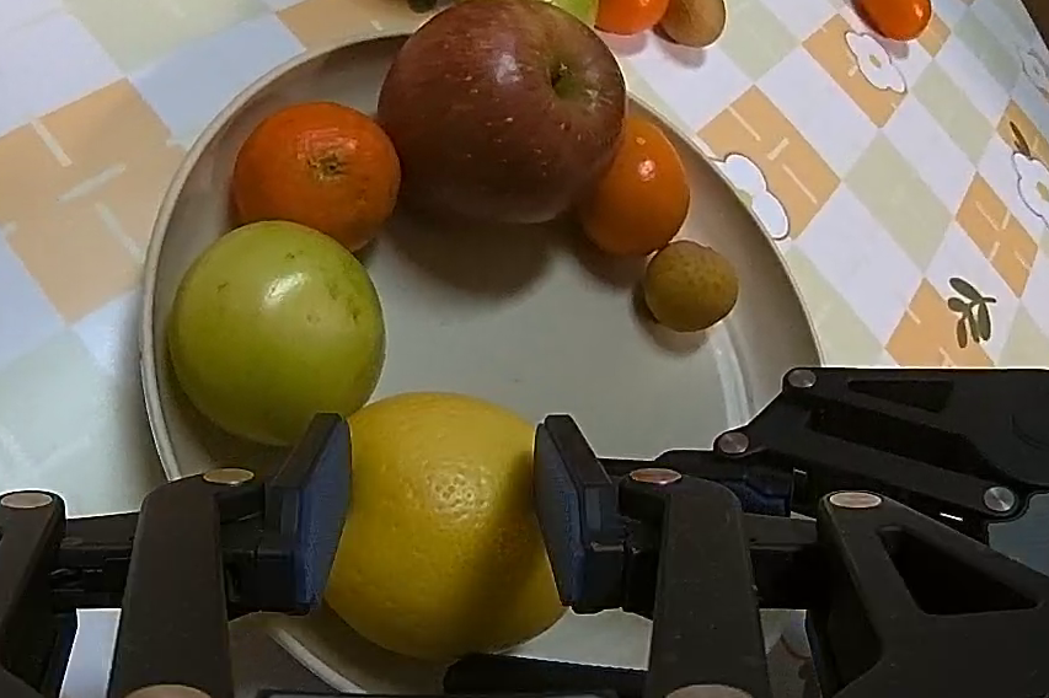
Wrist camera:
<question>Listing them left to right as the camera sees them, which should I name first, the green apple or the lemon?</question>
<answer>the green apple</answer>
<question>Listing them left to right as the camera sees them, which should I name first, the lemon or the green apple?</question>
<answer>the green apple</answer>
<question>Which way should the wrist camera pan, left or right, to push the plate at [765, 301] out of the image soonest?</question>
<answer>left</answer>
